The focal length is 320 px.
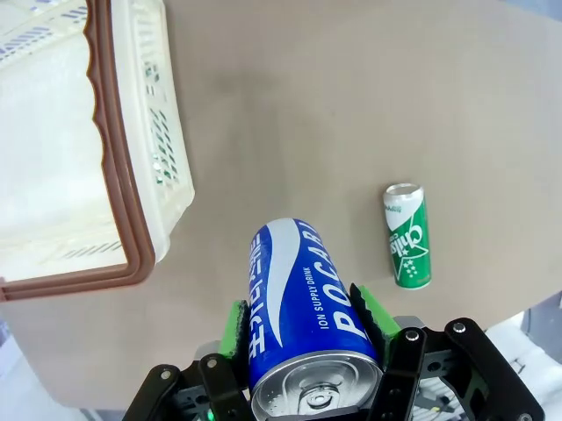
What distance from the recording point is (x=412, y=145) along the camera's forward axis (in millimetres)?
385

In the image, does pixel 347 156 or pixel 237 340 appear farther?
pixel 347 156

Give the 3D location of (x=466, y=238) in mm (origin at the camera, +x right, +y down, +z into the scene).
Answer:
(288, 33, 436)

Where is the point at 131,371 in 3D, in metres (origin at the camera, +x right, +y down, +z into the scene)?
(-0.240, 0.247, 0.428)

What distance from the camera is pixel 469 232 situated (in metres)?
0.434

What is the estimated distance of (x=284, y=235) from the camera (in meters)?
0.179

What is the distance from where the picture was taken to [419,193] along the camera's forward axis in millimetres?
355

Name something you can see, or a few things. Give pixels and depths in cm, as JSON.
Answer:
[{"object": "Shopping basket", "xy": [123, 176], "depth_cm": 16.1}, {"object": "blue can", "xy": [299, 288], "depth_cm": 12.9}, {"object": "green can", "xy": [407, 237], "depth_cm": 36.8}]

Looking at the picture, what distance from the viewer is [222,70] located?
0.332 meters

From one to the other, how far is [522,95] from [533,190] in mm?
168

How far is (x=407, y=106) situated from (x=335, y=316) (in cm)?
34.4

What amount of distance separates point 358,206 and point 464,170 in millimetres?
176

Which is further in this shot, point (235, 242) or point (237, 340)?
point (235, 242)

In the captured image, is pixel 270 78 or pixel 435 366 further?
pixel 270 78

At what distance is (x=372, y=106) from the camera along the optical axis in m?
0.365

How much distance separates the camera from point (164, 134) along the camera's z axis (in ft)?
0.985

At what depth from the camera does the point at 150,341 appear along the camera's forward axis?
0.416 metres

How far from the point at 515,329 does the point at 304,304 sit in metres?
0.802
